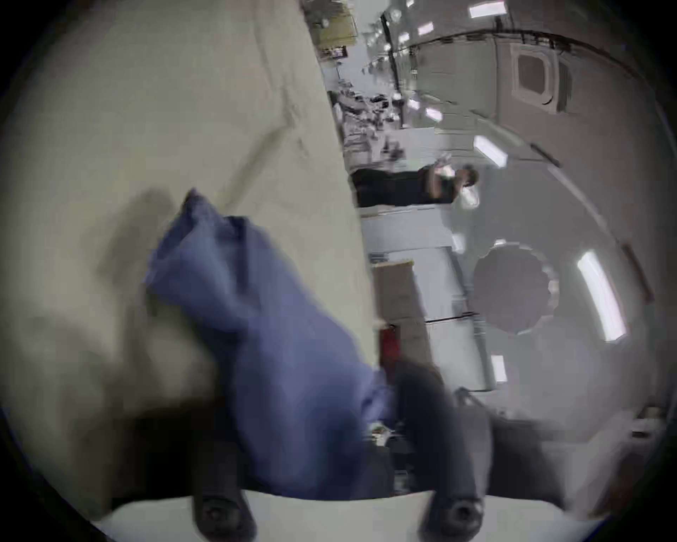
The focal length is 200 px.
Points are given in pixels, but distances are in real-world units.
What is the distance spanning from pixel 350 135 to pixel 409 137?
196.4 cm

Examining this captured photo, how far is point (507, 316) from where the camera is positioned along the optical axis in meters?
1.250

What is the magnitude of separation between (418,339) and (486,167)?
7570 mm

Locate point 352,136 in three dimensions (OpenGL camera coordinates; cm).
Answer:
(33.8, 321.8, -412.4)

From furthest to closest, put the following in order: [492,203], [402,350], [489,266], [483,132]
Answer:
[492,203] > [483,132] > [489,266] > [402,350]

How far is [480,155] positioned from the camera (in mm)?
4739

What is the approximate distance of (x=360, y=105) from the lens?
276.9cm

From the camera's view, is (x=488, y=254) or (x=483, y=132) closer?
(x=488, y=254)

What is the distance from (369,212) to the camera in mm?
3807

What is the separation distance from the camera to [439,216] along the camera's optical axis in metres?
3.346

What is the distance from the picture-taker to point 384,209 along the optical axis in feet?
12.382

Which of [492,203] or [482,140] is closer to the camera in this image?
[482,140]

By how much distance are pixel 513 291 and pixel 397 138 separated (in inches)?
211.29

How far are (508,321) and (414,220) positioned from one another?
2558 mm

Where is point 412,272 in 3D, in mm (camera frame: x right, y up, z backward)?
(581, -9, -1505)

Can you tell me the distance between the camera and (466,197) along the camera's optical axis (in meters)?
7.281

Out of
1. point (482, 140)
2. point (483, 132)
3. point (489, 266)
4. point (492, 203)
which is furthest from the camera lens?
point (492, 203)

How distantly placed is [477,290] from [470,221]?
7.845 meters

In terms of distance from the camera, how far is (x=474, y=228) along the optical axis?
7.291 m

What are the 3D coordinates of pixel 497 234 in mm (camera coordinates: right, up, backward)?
(5739, 1321, -5724)

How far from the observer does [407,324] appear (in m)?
1.247

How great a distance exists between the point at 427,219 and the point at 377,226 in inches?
37.23
